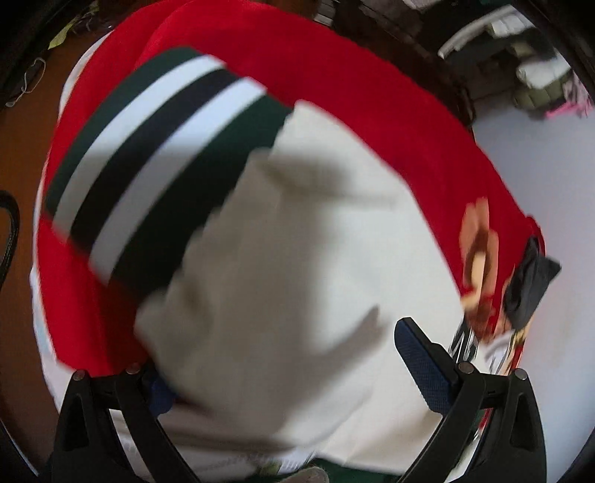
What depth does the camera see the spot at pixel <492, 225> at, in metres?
I'd say 0.199 metres.
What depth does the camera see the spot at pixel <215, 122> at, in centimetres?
Approximately 9.0 centimetres.
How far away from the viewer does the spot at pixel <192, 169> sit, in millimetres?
Roughly 88 millimetres.
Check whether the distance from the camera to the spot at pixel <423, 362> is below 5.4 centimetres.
no
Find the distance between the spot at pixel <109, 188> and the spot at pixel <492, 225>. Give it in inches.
About 13.4 inches apart.
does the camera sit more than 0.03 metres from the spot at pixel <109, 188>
yes
